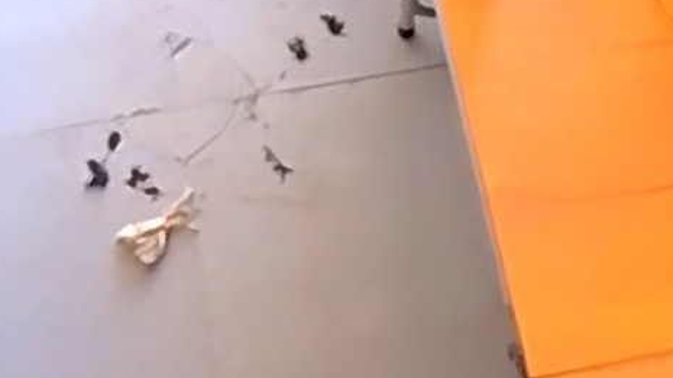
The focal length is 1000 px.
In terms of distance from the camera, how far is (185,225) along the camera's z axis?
1.346 metres

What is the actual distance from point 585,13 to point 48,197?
806 millimetres

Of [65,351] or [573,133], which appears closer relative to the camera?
[573,133]

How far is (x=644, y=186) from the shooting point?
2.597 ft

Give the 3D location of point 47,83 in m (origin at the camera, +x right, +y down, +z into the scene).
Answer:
(-0.394, -0.146, 1.407)

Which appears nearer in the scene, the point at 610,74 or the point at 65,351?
the point at 610,74

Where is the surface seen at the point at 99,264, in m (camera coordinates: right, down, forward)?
(-0.305, 0.097, 1.333)

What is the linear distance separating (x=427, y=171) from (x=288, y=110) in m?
0.212

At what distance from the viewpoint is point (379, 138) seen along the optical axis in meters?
1.360

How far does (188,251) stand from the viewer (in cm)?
133.9

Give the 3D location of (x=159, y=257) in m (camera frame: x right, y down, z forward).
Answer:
(-0.228, 0.088, 1.333)

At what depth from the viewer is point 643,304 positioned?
0.755m

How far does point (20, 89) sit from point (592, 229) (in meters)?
0.908

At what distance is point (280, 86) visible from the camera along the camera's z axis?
54.69 inches

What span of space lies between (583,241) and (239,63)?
2.430ft

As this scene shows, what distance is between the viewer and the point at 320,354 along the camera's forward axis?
1299mm

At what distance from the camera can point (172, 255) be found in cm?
133.9

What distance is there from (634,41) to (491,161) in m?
0.170

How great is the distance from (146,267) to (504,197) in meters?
0.668

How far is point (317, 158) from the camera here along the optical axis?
1363 mm
